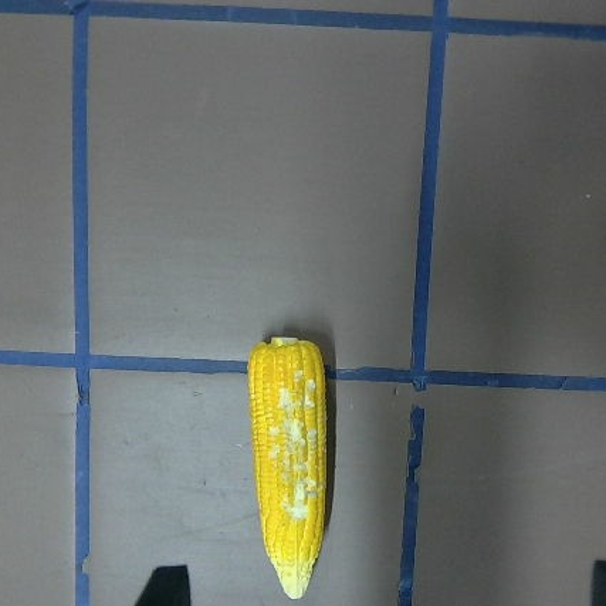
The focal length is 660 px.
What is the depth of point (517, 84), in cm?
43.9
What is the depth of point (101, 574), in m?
0.49
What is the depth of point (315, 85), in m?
0.44
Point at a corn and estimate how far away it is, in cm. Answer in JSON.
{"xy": [288, 405], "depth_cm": 42.0}
